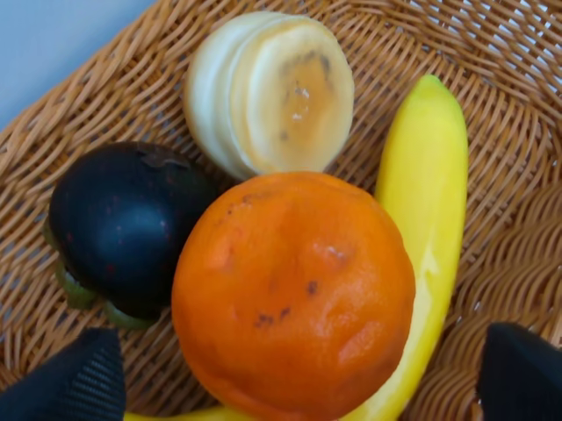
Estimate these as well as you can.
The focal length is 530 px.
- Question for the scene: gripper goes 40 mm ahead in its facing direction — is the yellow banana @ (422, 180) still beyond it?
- Yes.
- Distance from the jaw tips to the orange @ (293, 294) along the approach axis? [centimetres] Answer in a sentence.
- The approach depth from the fingertips to the orange @ (293, 294) is about 1.2 cm.
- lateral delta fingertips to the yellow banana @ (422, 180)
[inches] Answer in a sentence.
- The left-right offset of the yellow banana @ (422, 180) with respect to the end effector is 1.9 in right.
